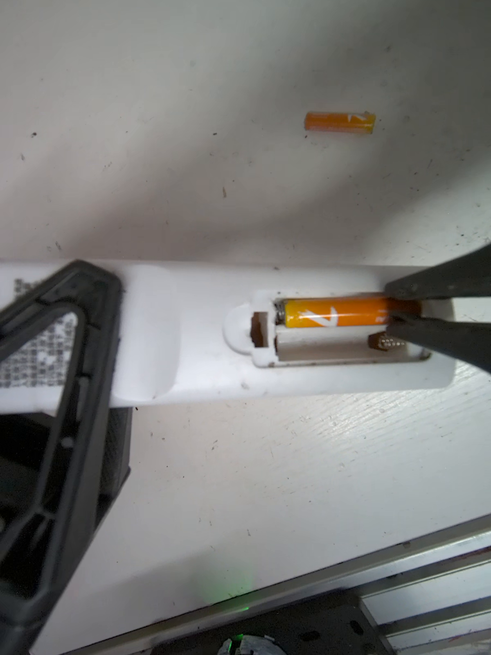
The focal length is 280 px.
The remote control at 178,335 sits 8.8 cm from the camera.
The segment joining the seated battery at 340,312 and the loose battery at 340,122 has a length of 16.1 cm.
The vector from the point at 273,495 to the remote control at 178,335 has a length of 19.7 cm.
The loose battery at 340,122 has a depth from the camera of 17.8 cm.
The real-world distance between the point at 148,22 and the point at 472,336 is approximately 31.8 cm.
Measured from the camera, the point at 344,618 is 21.6 cm away.
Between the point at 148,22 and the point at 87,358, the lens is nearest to the point at 87,358.
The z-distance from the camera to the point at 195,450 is 24.2 cm.
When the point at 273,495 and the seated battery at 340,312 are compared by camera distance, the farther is the point at 273,495.
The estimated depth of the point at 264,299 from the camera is 9.1 cm.
